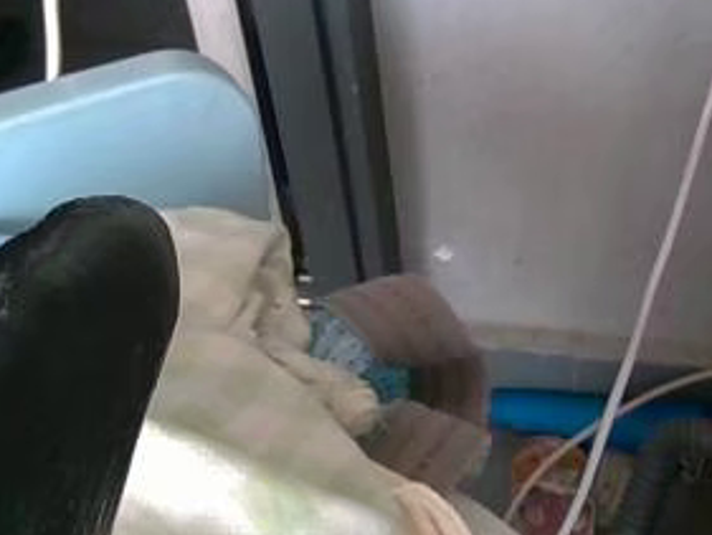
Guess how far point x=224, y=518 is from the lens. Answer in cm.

19.7 cm.

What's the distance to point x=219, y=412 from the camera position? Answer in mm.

227 mm.

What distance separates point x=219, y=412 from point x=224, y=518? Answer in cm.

3.5 cm.

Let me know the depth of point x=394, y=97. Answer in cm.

82.1 cm.

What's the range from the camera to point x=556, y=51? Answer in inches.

30.1 in.

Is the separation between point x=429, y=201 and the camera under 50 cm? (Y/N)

N.

